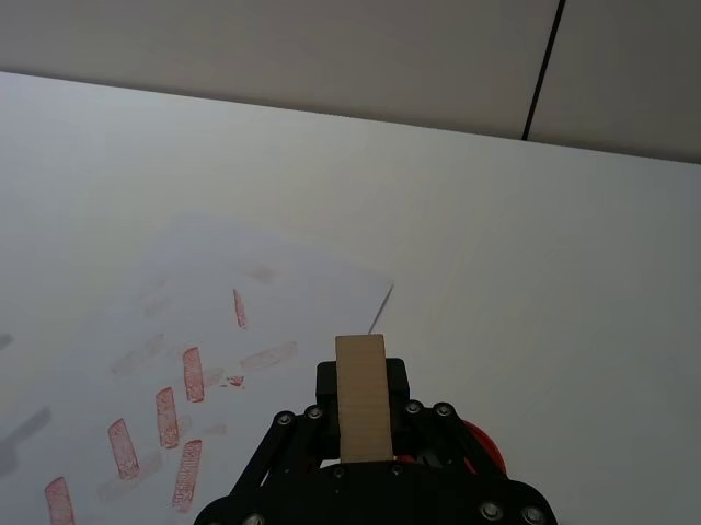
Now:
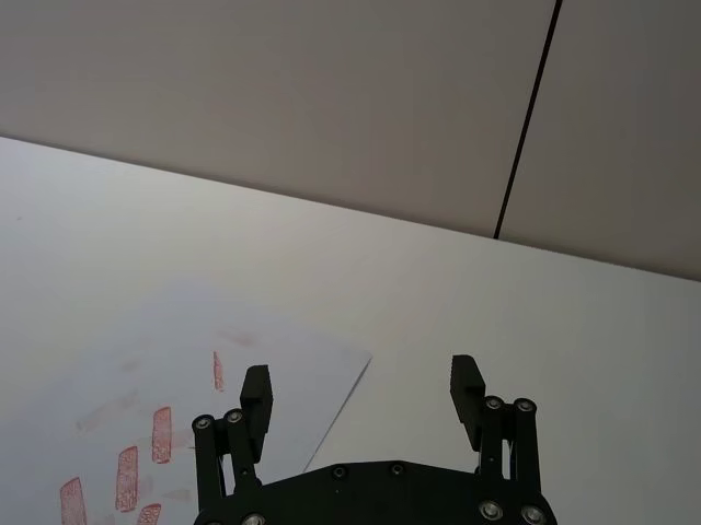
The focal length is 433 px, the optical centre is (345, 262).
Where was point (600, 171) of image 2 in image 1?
[655, 49]
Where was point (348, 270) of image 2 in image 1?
[364, 190]
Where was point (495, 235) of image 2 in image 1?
[524, 136]
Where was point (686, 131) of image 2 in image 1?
out of view
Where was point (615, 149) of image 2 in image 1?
[677, 17]
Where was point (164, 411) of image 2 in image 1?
[192, 352]
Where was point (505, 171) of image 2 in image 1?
[537, 60]
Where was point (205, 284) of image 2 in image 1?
[216, 219]
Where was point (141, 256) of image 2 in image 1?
[148, 193]
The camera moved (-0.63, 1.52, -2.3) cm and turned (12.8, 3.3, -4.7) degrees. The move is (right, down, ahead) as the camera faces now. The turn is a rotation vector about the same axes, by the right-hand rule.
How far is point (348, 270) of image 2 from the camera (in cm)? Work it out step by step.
Same point in image 1: (364, 190)
Lens distortion: small
Without the rotation = (364, 190) rotated by (-12.8, -3.3, 4.7) degrees = (341, 288)
Shift in y = 288 - 270 = 18 px
Pixels from centre = 288 - 262 = 26 px
Depth = (focal length * move down - pixels from centre * move ahead) / shift = (433 * 1.52 - 26 * (-2.3)) / 18 = (658.16 - (-59.8)) / 18 = 717.96 / 18 = 39.9 cm
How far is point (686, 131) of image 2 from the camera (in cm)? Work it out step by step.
Same point in image 1: out of view, so can't triangulate
Depth by eye: about 30.8 cm
